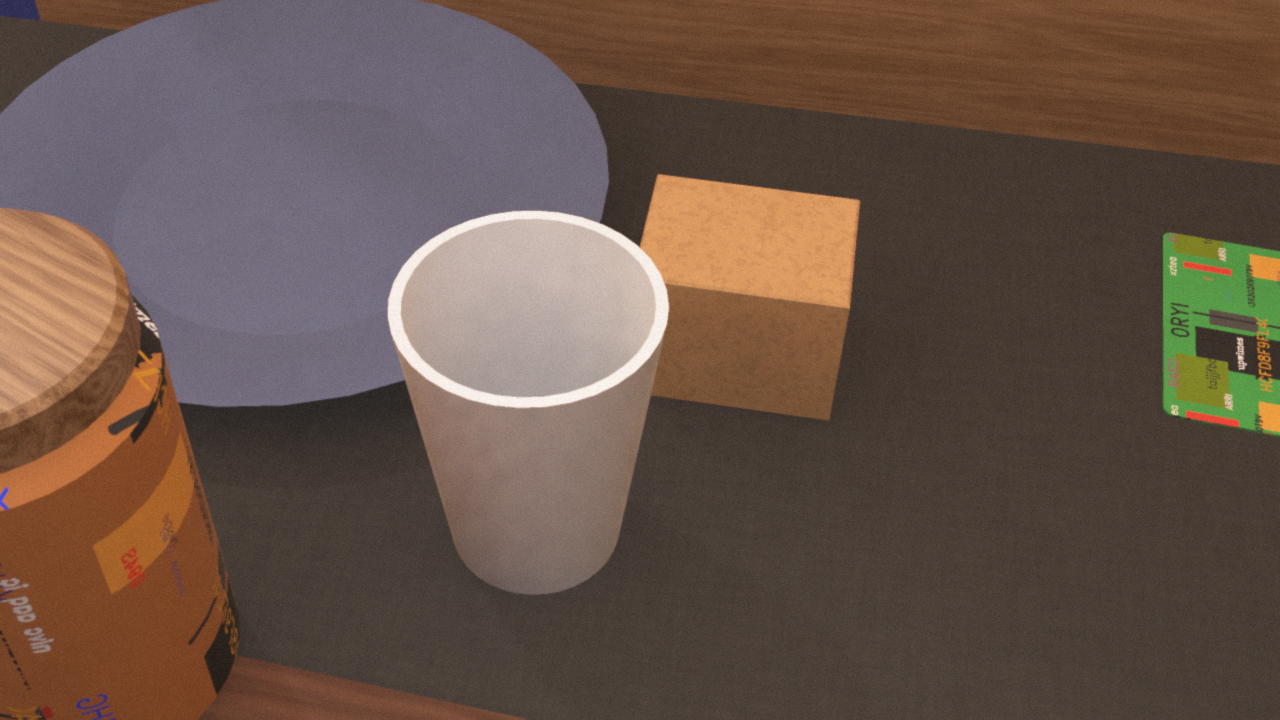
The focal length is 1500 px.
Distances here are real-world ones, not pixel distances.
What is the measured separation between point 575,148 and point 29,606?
25.7 centimetres

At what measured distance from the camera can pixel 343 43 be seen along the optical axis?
0.556m

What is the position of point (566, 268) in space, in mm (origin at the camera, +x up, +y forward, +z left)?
(24, 388, 19)

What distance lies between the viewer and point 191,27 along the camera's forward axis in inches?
21.67

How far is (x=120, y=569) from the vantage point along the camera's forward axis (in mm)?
316

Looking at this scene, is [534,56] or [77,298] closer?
[77,298]

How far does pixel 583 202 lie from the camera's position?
48.9 cm

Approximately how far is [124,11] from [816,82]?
11.61 inches

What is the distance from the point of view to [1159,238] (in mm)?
514

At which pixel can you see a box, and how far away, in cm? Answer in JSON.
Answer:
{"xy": [751, 293], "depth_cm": 42.0}

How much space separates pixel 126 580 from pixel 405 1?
0.303m

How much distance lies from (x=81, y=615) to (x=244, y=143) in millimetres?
249

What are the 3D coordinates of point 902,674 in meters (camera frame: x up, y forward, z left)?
(-0.082, 0.393, -0.069)

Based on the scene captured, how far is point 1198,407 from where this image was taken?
1.508 feet

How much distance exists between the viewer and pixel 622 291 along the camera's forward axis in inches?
15.01

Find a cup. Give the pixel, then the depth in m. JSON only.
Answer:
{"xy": [523, 340], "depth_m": 0.405}

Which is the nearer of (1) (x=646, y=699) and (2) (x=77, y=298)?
(2) (x=77, y=298)

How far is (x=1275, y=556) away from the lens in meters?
0.423

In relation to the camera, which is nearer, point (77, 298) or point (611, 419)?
point (77, 298)
